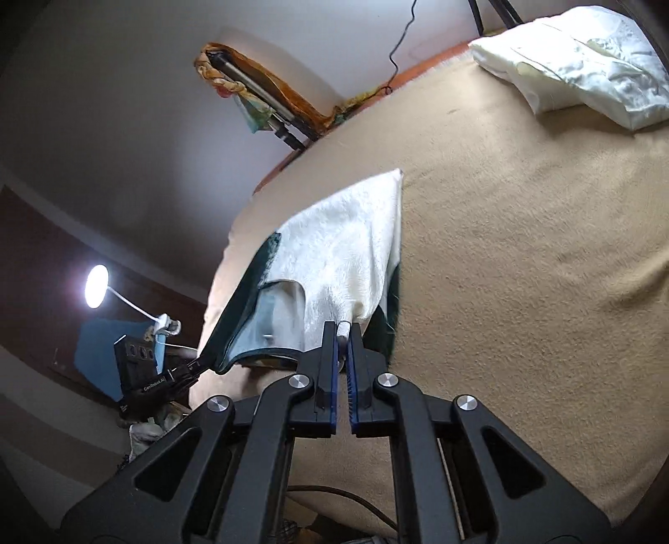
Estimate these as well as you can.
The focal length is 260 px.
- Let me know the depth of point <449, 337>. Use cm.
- Somewhere near 11.1 centimetres.
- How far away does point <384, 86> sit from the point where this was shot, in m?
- Looks like 0.406 metres.
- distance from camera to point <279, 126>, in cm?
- Around 46.8 centimetres.
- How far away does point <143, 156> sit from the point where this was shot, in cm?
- I'd say 60.3 centimetres.
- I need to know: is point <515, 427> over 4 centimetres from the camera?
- yes
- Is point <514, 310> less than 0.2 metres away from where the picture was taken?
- yes
